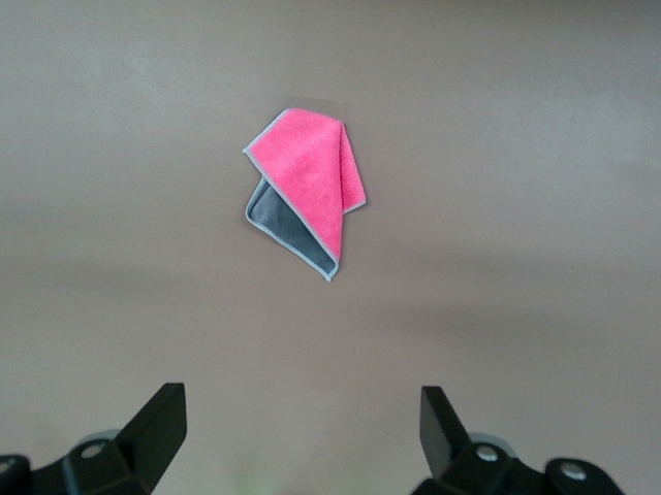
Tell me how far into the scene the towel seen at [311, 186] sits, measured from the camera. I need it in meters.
About 0.54 meters.
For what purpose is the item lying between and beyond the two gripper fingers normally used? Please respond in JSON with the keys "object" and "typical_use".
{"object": "cloth", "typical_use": "wiping, cleaning or drying surfaces"}
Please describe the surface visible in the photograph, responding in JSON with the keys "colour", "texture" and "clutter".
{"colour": "greyish beige", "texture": "smooth and plain, with soft shadows and faint reflections", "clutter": "largely bare"}
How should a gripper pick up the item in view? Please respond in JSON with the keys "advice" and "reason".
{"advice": "Pinch a raised fold or a bunched portion of the fabric between the fingers and lift it gently.", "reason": "The fabric is soft and lies nearly flat, so a fold offers more material to grasp."}
